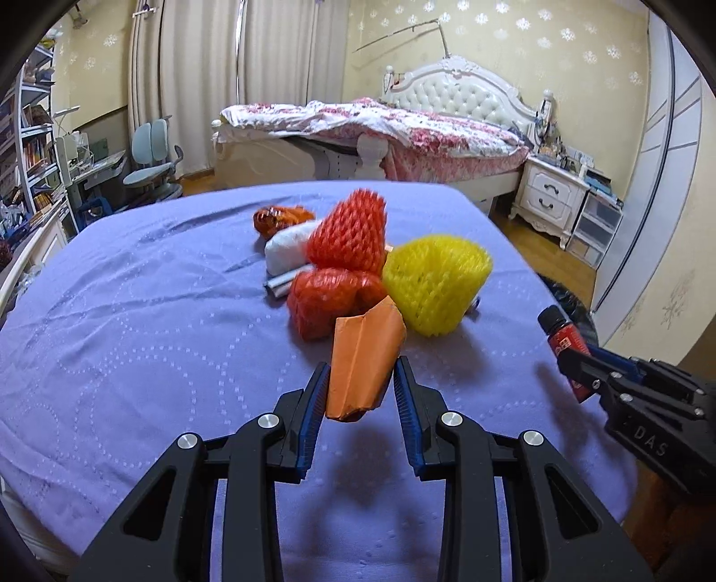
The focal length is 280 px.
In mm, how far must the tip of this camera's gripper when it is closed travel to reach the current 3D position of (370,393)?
30

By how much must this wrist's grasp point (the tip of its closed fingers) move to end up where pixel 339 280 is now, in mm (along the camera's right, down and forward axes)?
(-13, -48, 48)

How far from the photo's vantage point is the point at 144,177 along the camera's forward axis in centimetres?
146.6

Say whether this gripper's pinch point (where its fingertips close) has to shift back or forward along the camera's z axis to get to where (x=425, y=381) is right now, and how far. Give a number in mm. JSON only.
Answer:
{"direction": "forward", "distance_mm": 39}

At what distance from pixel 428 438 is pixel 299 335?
13.8cm

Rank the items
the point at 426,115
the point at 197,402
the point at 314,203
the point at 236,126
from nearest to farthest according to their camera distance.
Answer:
1. the point at 197,402
2. the point at 314,203
3. the point at 236,126
4. the point at 426,115

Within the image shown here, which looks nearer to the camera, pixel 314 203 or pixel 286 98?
pixel 314 203

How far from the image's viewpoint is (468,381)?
17.0cm

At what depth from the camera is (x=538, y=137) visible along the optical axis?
163.3 cm

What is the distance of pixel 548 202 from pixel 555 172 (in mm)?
241

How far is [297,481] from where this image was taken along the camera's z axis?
0.065 m

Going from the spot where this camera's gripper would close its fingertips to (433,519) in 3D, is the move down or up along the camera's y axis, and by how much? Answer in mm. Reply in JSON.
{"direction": "down", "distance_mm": 78}

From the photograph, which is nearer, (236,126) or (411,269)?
(411,269)

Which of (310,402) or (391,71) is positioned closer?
(310,402)

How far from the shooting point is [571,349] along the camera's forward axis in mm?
131

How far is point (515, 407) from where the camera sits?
153 millimetres

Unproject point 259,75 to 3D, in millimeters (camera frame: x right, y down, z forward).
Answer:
(-1045, -2346, 2002)

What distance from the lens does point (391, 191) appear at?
1.329ft

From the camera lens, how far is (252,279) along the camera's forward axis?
237 millimetres

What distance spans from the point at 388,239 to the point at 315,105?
7.371 feet

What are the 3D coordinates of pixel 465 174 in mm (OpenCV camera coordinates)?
(506, -605, 1154)

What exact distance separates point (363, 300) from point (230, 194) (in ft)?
1.137

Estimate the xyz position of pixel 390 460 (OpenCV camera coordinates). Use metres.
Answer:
(0.017, 0.087, 0.132)

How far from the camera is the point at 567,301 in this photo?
1.501ft

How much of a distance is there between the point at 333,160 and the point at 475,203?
95.9cm

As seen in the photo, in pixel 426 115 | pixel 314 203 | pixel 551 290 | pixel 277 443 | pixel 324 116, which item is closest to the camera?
pixel 277 443

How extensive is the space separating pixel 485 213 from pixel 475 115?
116.7cm
